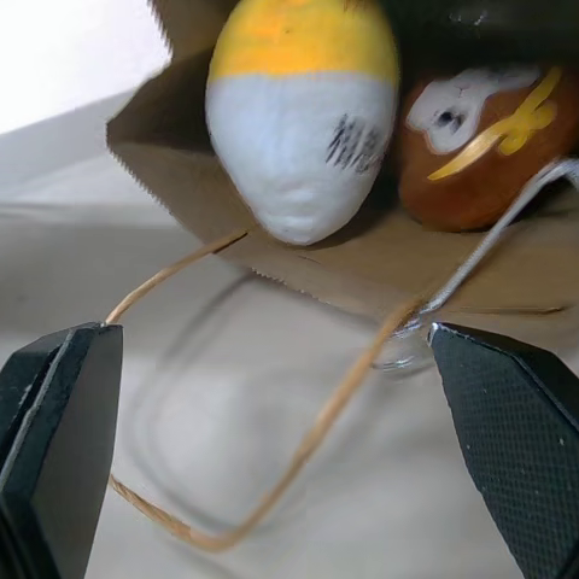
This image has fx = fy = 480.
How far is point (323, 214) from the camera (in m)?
0.163
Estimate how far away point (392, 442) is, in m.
0.137
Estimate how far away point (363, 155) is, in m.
0.155
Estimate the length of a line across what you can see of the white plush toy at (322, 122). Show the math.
Actual size ≈ 6.2 cm
Opposite edges: (208, 122), (392, 122)
Size in the image = 392 - 208 = 184 px
